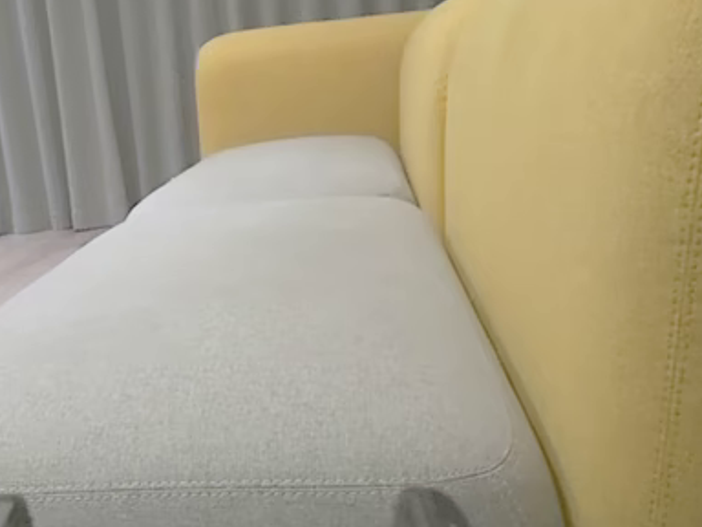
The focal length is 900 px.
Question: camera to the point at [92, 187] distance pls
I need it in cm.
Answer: About 379.5 centimetres.

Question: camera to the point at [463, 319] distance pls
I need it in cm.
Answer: About 89.0 centimetres.

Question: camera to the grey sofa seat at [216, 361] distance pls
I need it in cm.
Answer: About 69.8 centimetres.

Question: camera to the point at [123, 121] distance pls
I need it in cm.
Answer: About 376.5 centimetres.

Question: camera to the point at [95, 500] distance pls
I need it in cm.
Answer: About 55.3 centimetres.

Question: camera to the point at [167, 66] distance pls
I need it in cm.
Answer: About 372.9 centimetres.

